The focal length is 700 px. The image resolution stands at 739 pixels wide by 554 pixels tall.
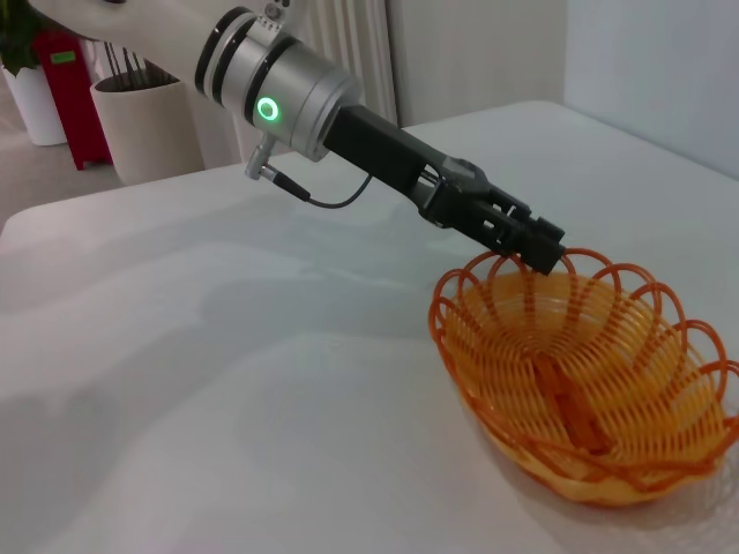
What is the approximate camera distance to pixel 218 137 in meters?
1.969

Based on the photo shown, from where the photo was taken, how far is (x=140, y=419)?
1.261 feet

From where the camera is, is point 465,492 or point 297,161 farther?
point 297,161

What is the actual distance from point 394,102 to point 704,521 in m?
1.960

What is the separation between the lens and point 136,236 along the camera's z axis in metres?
0.609

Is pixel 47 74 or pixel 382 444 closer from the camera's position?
pixel 382 444

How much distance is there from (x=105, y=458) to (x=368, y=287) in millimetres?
198

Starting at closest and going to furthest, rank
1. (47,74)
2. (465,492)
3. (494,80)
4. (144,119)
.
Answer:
(465,492) < (494,80) < (144,119) < (47,74)

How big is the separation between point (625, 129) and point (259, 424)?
0.504 metres

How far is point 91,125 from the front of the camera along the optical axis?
274.2 centimetres

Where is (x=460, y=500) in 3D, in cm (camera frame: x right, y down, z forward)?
(3.7, 9.7, 30.7)

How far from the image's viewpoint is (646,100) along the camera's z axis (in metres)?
0.658

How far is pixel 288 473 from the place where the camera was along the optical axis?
0.334 meters

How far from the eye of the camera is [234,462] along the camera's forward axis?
34.5 cm

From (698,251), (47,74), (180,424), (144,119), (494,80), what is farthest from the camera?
(47,74)

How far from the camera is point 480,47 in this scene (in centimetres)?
145.0

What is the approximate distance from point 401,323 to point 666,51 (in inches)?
14.81

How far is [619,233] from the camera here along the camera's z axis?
0.506 metres

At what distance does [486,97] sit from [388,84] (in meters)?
0.683

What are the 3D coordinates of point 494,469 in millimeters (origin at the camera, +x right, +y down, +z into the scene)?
(54, 87, 321)

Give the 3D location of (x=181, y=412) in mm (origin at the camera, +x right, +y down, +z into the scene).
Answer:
(-107, 74, 385)

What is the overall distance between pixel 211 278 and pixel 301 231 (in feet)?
0.300

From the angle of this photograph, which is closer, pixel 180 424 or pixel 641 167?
pixel 180 424
